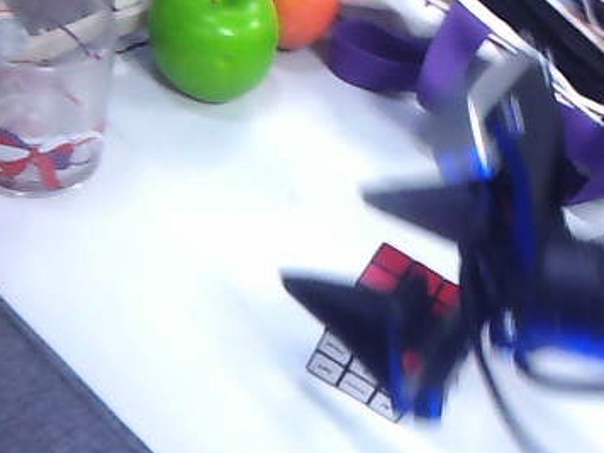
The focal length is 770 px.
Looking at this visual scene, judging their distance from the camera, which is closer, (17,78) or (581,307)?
(581,307)

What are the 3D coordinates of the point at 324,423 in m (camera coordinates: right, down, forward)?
(0.011, 0.100, 0.387)

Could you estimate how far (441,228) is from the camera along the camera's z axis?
0.390 metres

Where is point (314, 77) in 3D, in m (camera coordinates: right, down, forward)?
(0.010, -0.108, 0.574)

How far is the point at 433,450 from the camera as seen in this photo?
1.284ft

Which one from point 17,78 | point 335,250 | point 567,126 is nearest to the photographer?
point 17,78

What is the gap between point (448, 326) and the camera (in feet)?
1.002

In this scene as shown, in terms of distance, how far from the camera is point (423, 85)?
52.0cm

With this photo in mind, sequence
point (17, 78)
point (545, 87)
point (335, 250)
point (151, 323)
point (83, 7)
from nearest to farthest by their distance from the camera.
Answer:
1. point (545, 87)
2. point (17, 78)
3. point (151, 323)
4. point (83, 7)
5. point (335, 250)

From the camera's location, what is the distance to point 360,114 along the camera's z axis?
560 mm

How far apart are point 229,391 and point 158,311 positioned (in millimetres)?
57

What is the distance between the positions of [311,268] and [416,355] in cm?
15.8

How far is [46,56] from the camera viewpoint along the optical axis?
1.470 feet

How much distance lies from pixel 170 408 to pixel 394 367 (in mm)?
118

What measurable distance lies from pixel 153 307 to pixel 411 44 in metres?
0.275

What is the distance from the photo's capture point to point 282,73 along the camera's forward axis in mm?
567

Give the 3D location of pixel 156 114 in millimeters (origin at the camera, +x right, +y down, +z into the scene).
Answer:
(-89, -69, 504)

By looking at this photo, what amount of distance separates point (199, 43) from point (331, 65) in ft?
0.437

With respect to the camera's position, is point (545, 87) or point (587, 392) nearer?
point (545, 87)

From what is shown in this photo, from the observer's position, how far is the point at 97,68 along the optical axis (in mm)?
398

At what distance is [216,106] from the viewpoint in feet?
1.720

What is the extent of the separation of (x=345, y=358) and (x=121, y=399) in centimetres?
10.8

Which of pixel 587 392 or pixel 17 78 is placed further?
pixel 587 392
